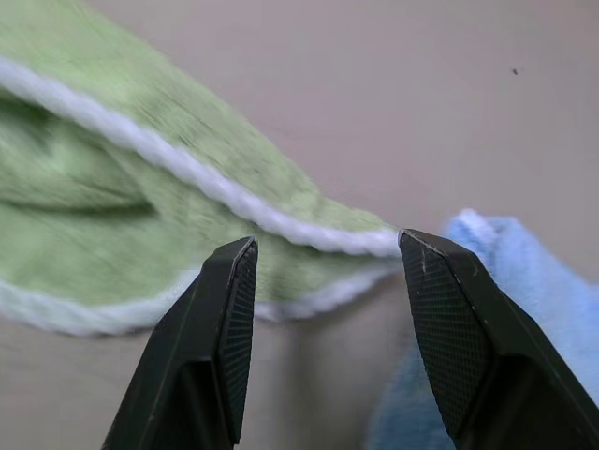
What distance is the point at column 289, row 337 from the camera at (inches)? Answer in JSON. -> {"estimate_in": 5.2}
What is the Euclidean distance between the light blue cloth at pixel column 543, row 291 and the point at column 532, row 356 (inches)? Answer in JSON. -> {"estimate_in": 4.1}
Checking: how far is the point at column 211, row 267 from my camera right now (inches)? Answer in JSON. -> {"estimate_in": 3.1}
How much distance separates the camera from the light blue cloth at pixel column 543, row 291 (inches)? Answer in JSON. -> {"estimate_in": 5.7}
